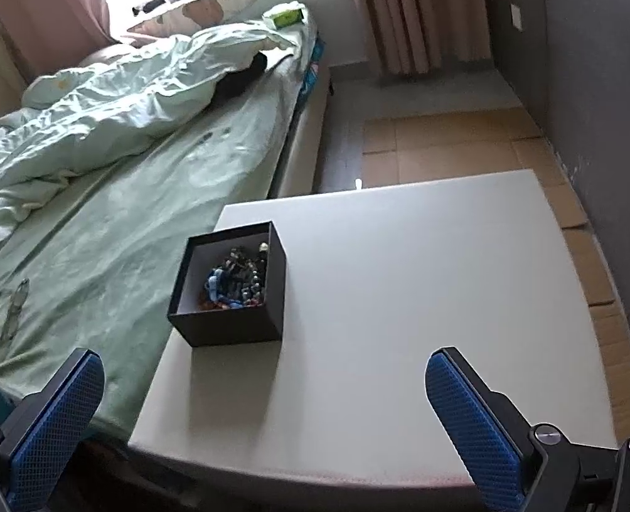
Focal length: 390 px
Q1. How far into the scene is the point at 332,209, counting from the camera?
A1. 493 millimeters

Q2. How far does the camera sit from the point at 265,285?
A2. 390 millimeters

Q3. Estimate the real-world distance between the point at 334,451 and the point at 265,285.
A3. 179 millimeters

Q4. I need to know if the point at 99,100 is closer than 1900 millimeters to the camera.
A4. yes

Q5. how far away is the point at 22,21 from the camera in this shot
A5. 1486 millimeters

Q6. Hey, which is nearer the camera, the point at 270,0 or the point at 413,377?
A6. the point at 413,377

Q7. distance camera the point at 334,451
A7. 284 millimeters

